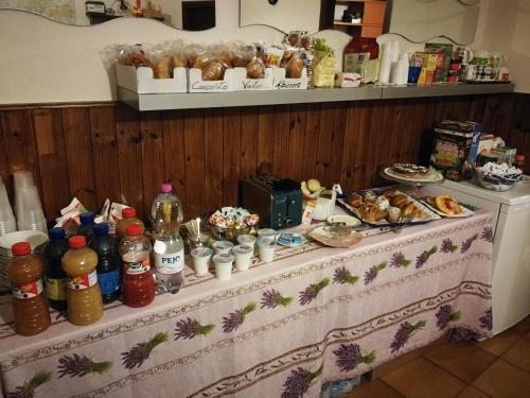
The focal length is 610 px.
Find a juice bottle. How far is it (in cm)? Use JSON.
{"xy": [28, 291], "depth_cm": 153.9}
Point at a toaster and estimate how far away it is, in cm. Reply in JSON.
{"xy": [272, 201], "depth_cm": 204.0}
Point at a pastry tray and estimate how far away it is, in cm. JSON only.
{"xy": [385, 222], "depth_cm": 223.2}
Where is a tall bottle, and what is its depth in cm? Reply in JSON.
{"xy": [168, 240], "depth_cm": 181.7}
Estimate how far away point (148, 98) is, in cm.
172.9
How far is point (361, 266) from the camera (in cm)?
208.3
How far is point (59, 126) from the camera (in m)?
1.853
